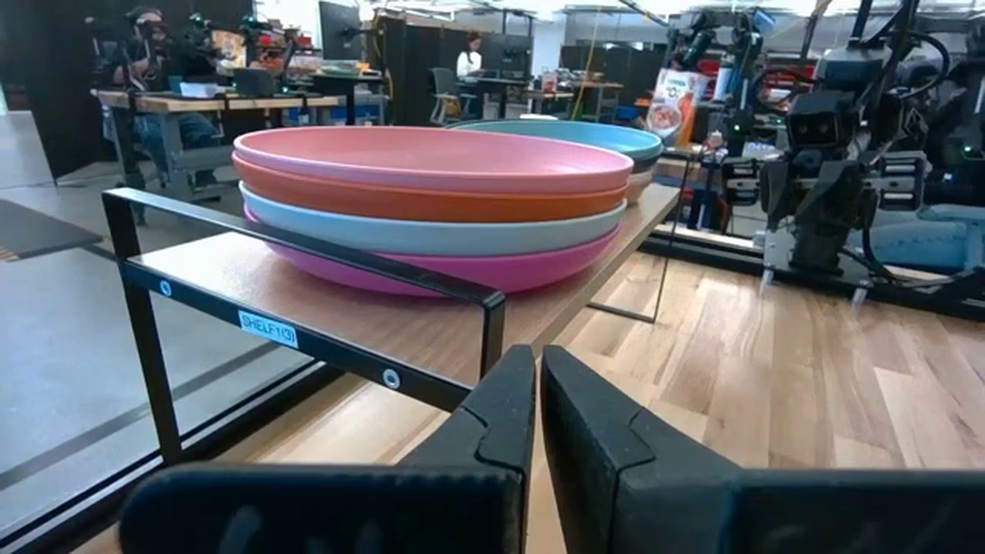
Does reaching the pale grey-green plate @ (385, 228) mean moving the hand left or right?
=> left
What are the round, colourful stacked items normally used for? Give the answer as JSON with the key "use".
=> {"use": "serving food"}
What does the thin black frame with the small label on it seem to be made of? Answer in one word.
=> Metal
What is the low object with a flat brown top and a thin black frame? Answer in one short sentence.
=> It is a small shelf.
